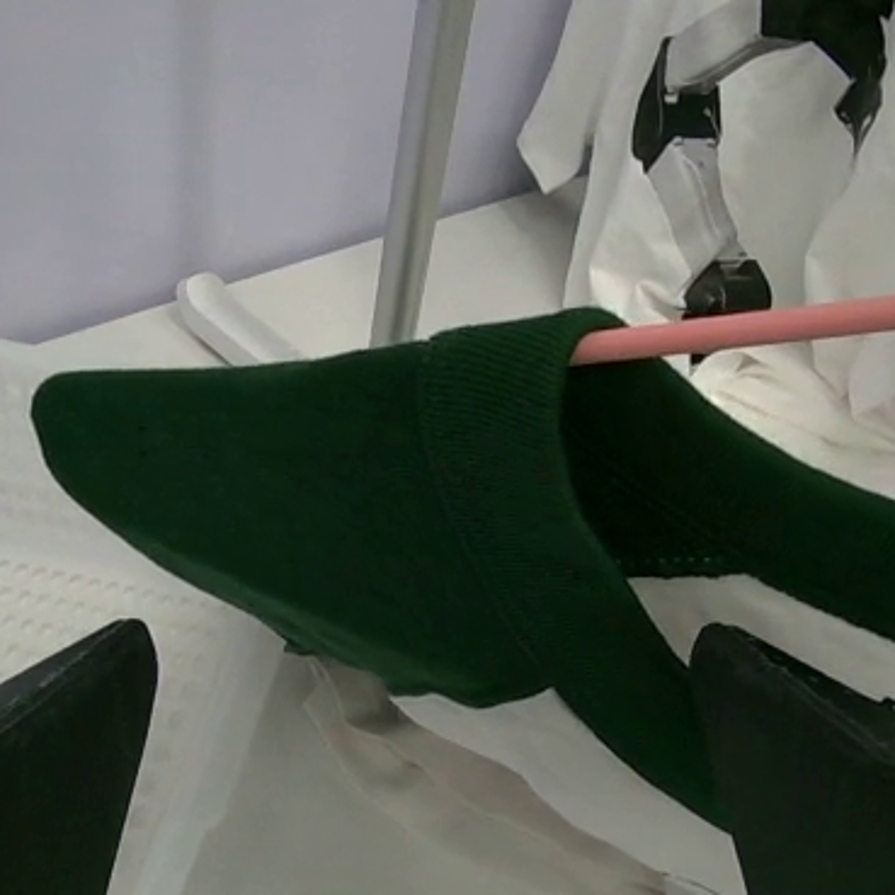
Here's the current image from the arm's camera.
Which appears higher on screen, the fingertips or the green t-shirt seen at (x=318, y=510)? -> The green t-shirt seen at (x=318, y=510) is higher in the image.
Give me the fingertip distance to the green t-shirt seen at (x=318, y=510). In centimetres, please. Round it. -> Something like 4 centimetres.
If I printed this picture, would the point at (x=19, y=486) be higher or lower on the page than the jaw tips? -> In the picture, the point at (x=19, y=486) appears higher than the jaw tips.
